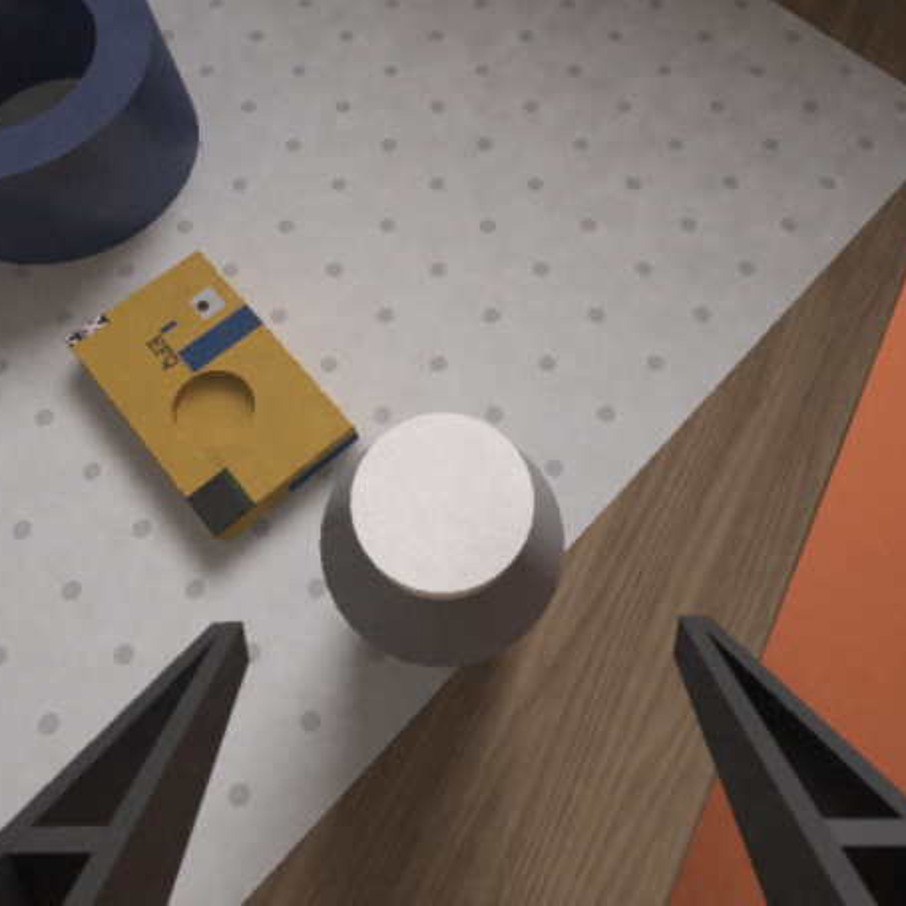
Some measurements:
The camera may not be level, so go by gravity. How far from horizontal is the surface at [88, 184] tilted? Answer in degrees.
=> 90
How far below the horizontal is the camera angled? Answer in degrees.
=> 73
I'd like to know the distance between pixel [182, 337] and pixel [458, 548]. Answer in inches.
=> 6.8
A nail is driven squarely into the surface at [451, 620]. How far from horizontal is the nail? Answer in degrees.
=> 29
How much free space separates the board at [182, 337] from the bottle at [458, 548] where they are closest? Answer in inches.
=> 1.2
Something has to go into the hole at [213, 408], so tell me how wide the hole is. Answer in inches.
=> 1.1
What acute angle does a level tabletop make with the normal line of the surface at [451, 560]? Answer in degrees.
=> 90
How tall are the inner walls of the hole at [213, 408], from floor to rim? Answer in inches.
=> 0.2
